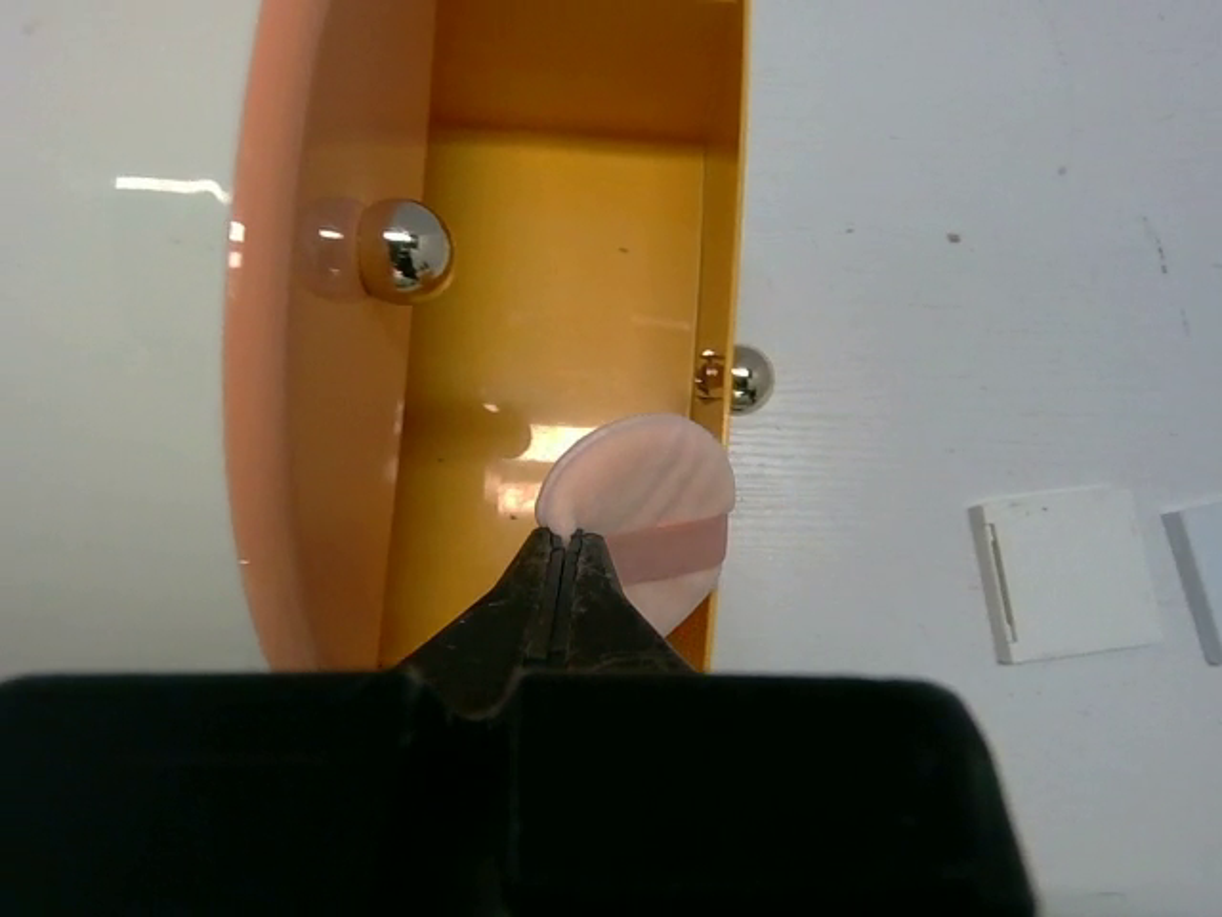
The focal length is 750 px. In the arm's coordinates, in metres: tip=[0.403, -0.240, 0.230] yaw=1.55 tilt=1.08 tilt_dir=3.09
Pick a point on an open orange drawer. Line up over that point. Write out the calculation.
Open orange drawer: at (556, 230)
Spot straight below the gripper: (560, 587)
Offset right in the image ≈ -0.005 m
Offset up in the image ≈ 0.130 m
Image right, in the arm's axes = (cos(yaw), sin(yaw)) = (cos(1.55), sin(1.55)) = (0.021, 1.000)
Image up, in the arm's axes = (-sin(yaw), cos(yaw)) = (-1.000, 0.021)
Move = offset right × image right + offset up × image up = -0.005 × (0.021, 1.000) + 0.130 × (-1.000, 0.021) = (-0.130, -0.002) m
New position = tip + move = (0.403, -0.240) + (-0.130, -0.002) = (0.273, -0.242) m
Distance to move = √((-0.130)² + (-0.002)²) = 0.130 m
Lined up before the move (within 0.02 m)? 0.130 ≥ 0.02, so no
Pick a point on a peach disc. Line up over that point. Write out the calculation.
Peach disc: at (640, 501)
Spot straight below the gripper: (560, 587)
Offset right in the image ≈ 0.014 m
Offset up in the image ≈ 0.010 m
Image right, in the arm's axes = (cos(yaw), sin(yaw)) = (cos(1.55), sin(1.55)) = (0.021, 1.000)
Image up, in the arm's axes = (-sin(yaw), cos(yaw)) = (-1.000, 0.021)
Move = offset right × image right + offset up × image up = 0.014 × (0.021, 1.000) + 0.010 × (-1.000, 0.021) = (-0.010, 0.014) m
New position = tip + move = (0.403, -0.240) + (-0.010, 0.014) = (0.393, -0.226) m
Distance to move = √((-0.010)² + 0.014²) = 0.017 m
Lined up before the move (within 0.02 m)? 0.017 < 0.02, so yes
